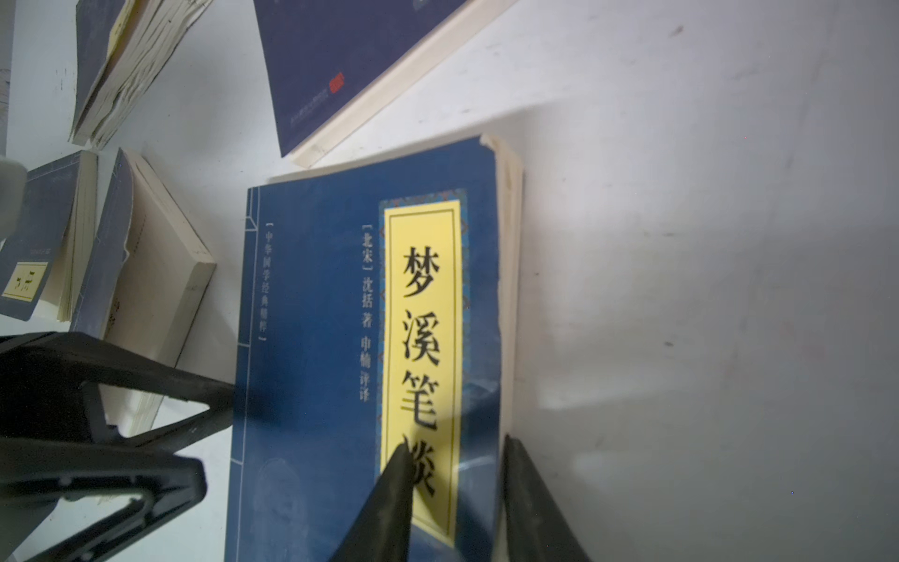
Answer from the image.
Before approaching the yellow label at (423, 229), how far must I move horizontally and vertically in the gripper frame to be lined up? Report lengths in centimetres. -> 0.8 centimeters left, then 5.9 centimeters up.
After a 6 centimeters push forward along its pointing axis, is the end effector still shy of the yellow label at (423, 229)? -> No.
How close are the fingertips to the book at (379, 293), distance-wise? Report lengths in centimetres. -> 5.2 centimeters.
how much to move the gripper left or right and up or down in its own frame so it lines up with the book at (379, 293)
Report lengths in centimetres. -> 2.3 centimeters left, then 3.9 centimeters up.
